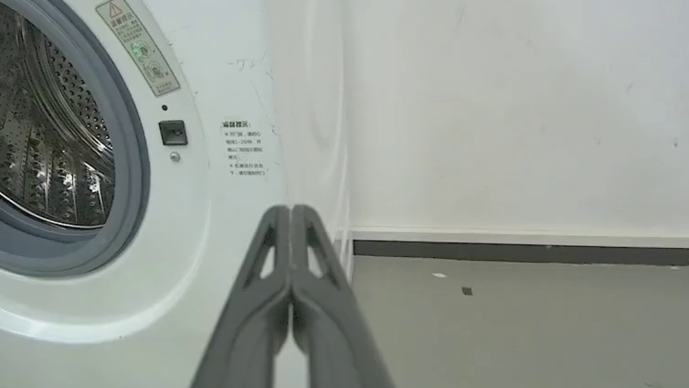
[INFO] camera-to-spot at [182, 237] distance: 0.418 m
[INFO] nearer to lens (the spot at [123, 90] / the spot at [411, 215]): the spot at [123, 90]
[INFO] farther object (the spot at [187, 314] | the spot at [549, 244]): the spot at [549, 244]
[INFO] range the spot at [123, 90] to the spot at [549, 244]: 0.840 m
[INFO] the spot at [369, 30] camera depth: 0.793 m
